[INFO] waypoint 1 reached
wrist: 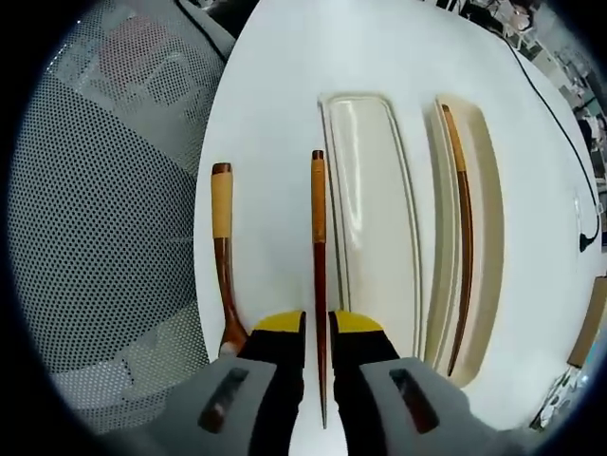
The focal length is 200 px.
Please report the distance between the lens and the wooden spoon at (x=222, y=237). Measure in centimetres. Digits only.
12.7
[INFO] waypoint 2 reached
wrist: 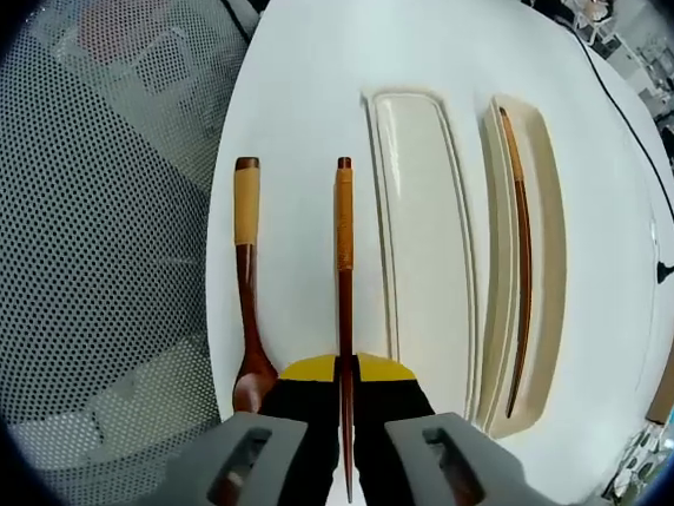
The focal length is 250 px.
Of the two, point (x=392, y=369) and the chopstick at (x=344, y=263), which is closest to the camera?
point (x=392, y=369)
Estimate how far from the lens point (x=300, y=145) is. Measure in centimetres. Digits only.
14.6
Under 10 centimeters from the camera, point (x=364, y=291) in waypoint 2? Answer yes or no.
no
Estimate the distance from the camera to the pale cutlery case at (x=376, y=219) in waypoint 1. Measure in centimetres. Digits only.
12.6
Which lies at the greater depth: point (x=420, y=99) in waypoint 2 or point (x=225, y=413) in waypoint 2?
point (x=420, y=99) in waypoint 2
